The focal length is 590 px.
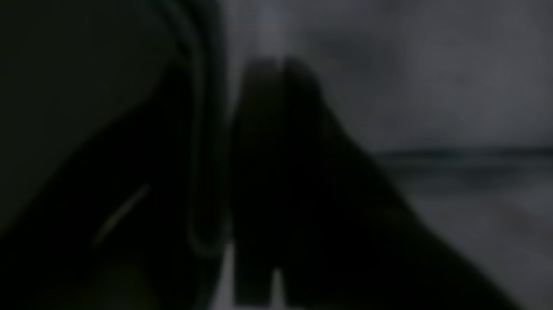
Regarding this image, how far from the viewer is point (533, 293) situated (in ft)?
0.639

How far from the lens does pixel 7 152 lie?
13.5cm

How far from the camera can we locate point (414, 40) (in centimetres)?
16.6

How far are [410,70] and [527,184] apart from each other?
0.055 m

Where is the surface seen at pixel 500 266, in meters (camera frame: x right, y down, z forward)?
(0.069, 0.034, 0.189)

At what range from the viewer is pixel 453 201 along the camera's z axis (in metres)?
0.180

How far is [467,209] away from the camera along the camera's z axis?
0.598 ft

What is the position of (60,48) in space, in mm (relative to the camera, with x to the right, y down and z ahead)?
(-51, -25, 133)

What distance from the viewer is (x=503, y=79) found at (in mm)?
178

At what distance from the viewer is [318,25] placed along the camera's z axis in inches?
6.18

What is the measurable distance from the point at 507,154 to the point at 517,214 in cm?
2.0

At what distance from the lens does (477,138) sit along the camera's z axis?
0.179 meters

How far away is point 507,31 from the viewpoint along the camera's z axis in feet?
0.575

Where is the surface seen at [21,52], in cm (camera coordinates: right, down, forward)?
(-5.9, -2.4, 13.1)
